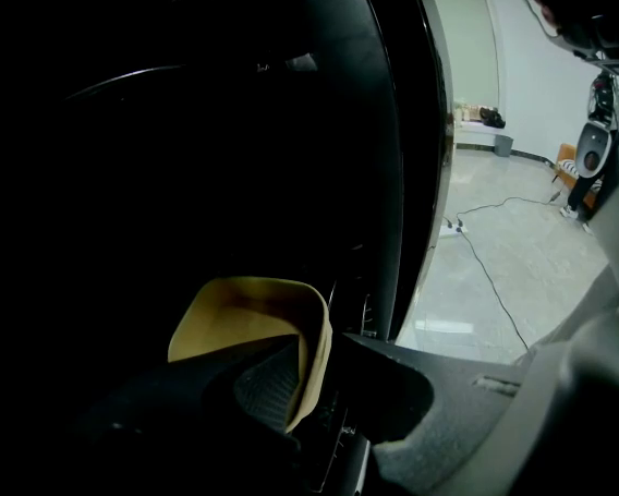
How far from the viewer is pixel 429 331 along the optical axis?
0.57 metres

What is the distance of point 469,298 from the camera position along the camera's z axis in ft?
1.86

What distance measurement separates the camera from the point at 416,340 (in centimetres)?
56.9

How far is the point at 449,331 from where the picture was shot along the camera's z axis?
0.53m

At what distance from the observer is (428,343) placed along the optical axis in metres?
0.54

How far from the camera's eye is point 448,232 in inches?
32.69

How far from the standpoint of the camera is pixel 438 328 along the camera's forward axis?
557mm

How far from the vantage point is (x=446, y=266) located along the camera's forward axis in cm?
71.5

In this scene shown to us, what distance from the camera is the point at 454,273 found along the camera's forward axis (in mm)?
671
